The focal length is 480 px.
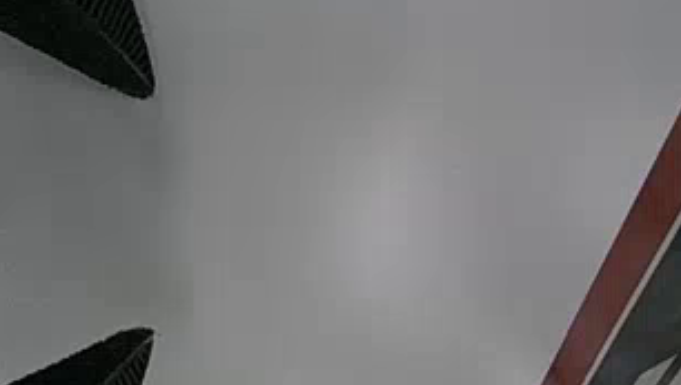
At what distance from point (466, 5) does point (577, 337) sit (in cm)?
302.0

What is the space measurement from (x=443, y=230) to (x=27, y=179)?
22.6 centimetres

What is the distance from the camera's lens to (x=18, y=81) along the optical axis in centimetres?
16.0

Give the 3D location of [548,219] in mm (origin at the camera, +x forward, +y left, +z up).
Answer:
(365, -159, -21)

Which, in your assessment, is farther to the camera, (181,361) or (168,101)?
(181,361)

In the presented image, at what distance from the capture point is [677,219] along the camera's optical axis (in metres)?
2.581

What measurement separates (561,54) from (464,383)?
0.996 ft

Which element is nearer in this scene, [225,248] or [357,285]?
[225,248]

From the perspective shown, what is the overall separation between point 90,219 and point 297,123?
0.310 ft

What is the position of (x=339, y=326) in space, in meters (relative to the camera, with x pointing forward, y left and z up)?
(0.306, 0.001, -0.086)

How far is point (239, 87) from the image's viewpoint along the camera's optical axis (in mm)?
197

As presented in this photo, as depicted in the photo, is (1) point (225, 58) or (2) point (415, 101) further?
(2) point (415, 101)

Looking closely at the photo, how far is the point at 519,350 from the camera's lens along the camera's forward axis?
0.462 metres

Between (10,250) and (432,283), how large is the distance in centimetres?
24.6

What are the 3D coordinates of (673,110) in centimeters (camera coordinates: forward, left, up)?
(37.4, -26.0, 6.4)

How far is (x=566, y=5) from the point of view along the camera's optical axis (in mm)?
262

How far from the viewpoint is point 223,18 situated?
0.181m

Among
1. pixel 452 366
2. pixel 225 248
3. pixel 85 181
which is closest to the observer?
pixel 85 181

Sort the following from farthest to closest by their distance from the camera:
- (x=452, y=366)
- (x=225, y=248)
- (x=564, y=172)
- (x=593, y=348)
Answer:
(x=593, y=348) > (x=452, y=366) > (x=564, y=172) > (x=225, y=248)

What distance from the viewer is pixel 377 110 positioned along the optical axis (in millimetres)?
236

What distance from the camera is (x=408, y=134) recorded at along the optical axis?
0.833 feet

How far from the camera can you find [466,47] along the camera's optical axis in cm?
24.3

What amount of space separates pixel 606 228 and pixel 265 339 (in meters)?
0.315
